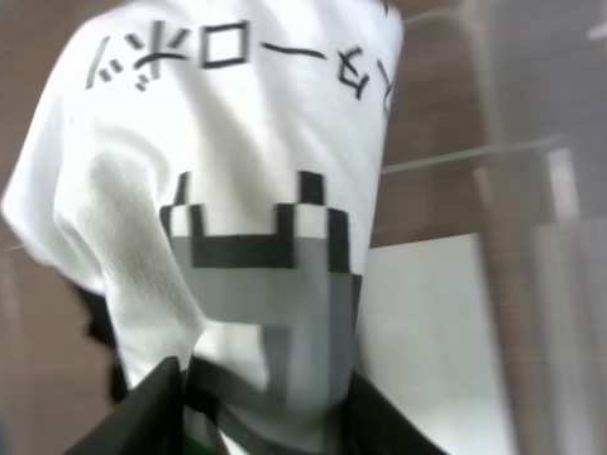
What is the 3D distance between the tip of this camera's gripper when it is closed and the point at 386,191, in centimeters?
15.8

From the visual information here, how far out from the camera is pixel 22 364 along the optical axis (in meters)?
0.348

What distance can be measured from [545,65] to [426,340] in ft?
0.490

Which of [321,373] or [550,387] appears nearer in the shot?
[321,373]

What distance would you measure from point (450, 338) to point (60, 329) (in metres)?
0.304

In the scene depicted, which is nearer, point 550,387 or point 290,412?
point 290,412

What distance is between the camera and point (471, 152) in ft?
0.713

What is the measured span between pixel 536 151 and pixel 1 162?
0.402 m

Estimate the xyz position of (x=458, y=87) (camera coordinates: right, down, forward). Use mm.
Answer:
(78, -71, 217)

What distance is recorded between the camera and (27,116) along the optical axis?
1.058 feet

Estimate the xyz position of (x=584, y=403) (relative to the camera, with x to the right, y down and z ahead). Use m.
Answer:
(0.135, 0.085, 0.212)

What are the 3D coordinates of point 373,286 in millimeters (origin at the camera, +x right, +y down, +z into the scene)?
(39, 33, 237)

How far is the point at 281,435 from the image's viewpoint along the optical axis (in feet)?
0.264

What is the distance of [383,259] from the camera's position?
0.768 feet

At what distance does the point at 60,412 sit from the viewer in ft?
1.102

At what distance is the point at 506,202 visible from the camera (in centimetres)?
21.5

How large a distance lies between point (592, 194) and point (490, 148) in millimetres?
49

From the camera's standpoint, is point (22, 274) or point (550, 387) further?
point (22, 274)

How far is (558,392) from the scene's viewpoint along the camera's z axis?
21.4cm

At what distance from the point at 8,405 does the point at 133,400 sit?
40.7cm

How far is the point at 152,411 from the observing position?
2.57 inches

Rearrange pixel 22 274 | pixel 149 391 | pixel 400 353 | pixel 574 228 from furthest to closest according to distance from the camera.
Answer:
pixel 22 274 → pixel 400 353 → pixel 574 228 → pixel 149 391

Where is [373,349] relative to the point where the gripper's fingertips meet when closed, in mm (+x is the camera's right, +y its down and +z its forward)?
(49, 35, 145)

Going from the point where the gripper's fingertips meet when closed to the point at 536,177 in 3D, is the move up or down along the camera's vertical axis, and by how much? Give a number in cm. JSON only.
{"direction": "up", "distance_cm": 5.9}

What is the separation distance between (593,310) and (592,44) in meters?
0.124

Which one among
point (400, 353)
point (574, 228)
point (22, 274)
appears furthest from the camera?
point (22, 274)

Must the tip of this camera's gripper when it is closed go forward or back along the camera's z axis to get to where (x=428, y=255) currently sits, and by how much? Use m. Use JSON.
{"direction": "forward", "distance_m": 0.132}
